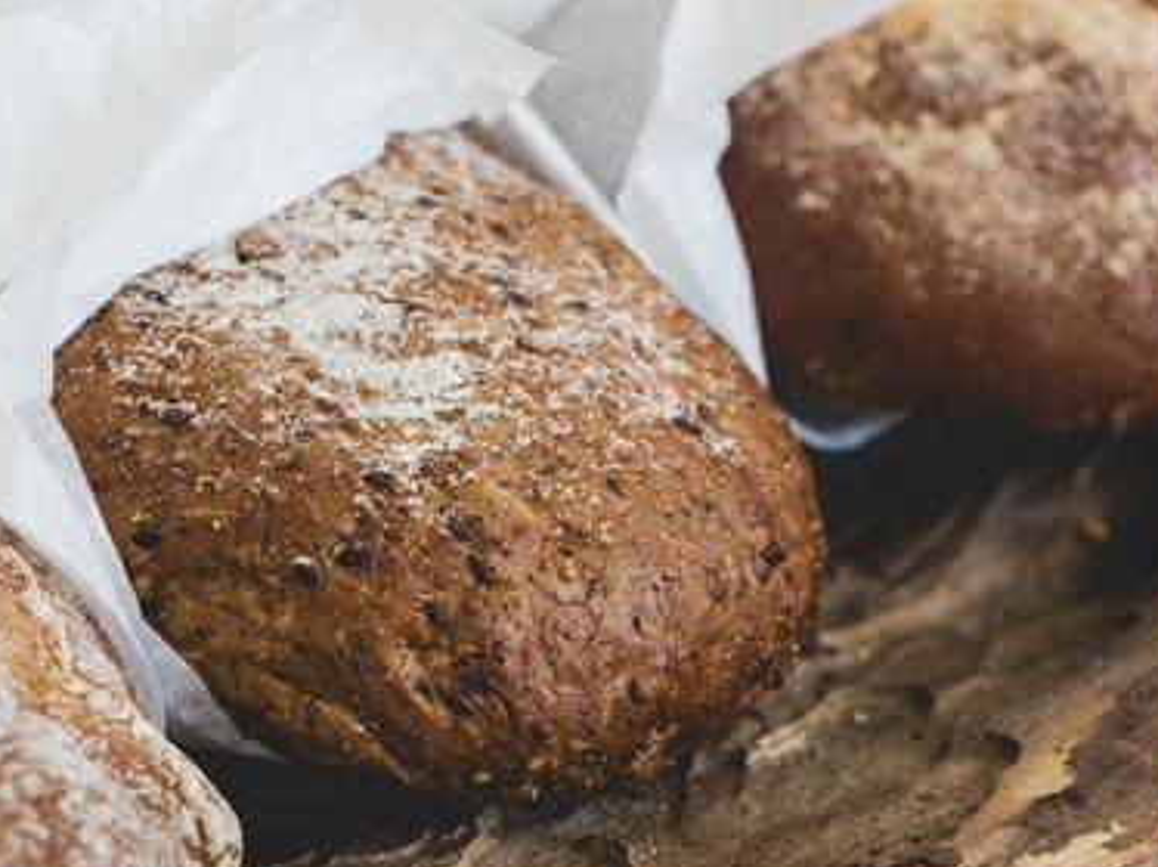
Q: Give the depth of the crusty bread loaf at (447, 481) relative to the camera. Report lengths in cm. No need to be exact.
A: 54 centimetres
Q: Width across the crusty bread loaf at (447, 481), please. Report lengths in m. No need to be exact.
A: 0.12 metres
